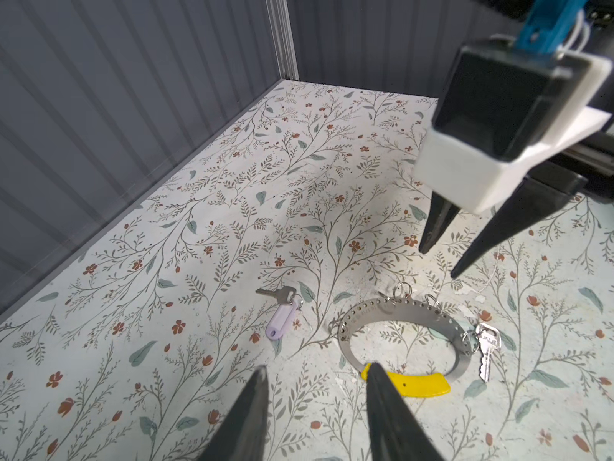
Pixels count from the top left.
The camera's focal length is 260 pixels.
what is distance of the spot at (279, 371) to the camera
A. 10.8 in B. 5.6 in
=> A
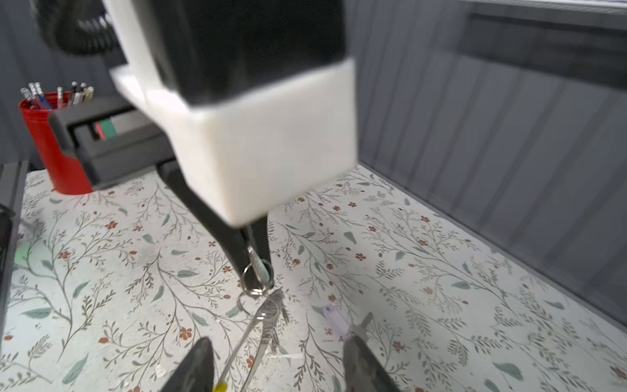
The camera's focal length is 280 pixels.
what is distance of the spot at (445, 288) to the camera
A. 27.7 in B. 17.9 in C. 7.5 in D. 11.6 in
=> B
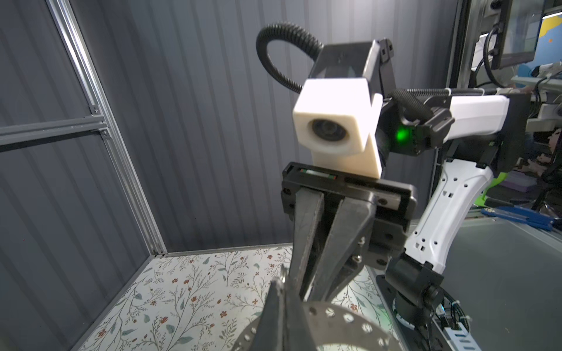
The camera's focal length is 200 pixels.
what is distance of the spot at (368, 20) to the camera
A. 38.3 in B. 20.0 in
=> B
